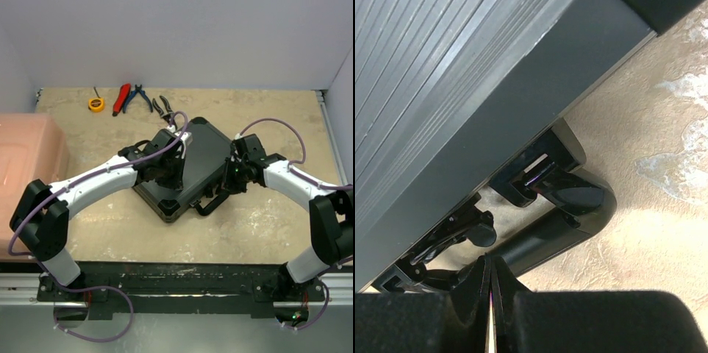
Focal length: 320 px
**Question:** What depth would a depth sensor at the camera report for the latch at (x=469, y=231)?
**Answer:** 6.5in.

**Question:** What depth would a depth sensor at the camera report for the point at (x=559, y=288)?
**Answer:** 8.0in.

**Question:** What depth would a depth sensor at the camera report for the handle at (x=568, y=213)?
**Answer:** 5.8in.

**Question:** What depth would a depth sensor at the camera report for the point at (x=413, y=124)?
**Answer:** 2.8in.

**Question:** What depth would a depth sensor at the camera report for the point at (x=625, y=116)?
**Answer:** 6.0in.

